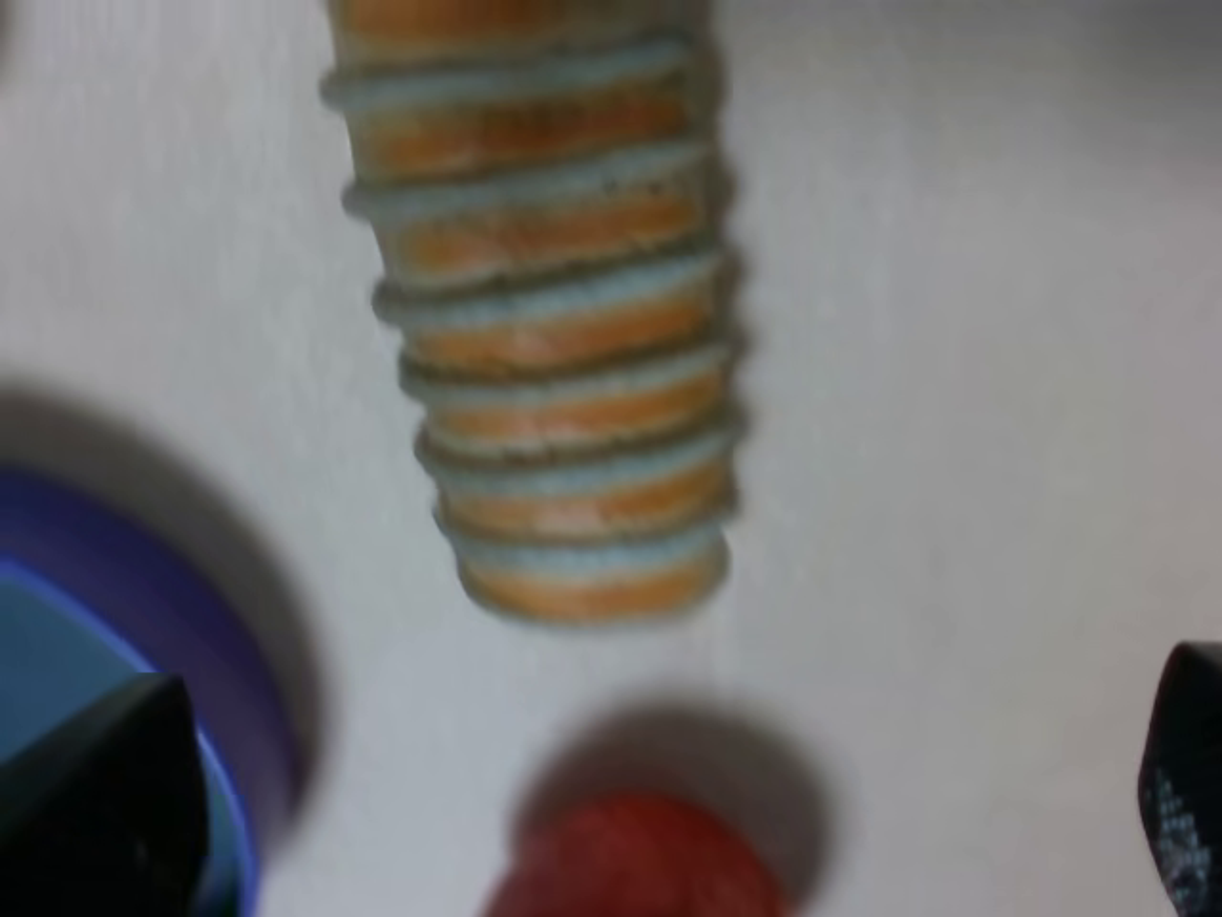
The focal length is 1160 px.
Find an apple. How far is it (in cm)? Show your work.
Pixel: (640, 870)
Edges: (516, 854), (758, 854)
Apparent span = 758 − 516 = 242 px
Physical span ≈ 5.5 cm
Depth = focal length × physical span ÷ apparent span = 1160 × 5.5 ÷ 242 = 26.4 cm
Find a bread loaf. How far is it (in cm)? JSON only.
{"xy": [556, 323], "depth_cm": 19.4}
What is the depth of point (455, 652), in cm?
27.1
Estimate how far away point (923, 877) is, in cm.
28.7
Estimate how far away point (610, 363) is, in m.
0.20
